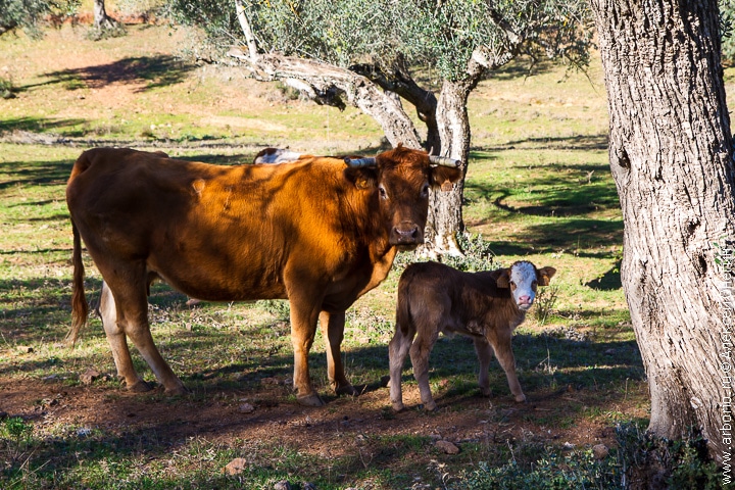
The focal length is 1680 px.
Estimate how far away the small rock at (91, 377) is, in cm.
1775.0
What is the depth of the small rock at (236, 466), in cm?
1293.0
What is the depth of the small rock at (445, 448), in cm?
1360.9
